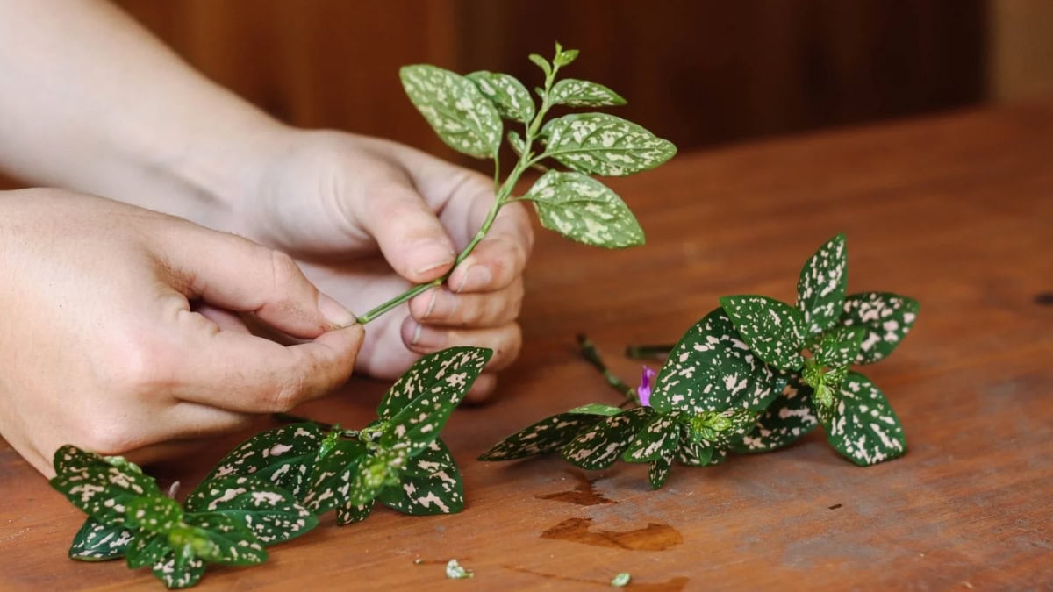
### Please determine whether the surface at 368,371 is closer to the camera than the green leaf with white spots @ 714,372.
no

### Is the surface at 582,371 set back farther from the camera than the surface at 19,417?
yes

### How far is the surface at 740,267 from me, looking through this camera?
~84.4 centimetres

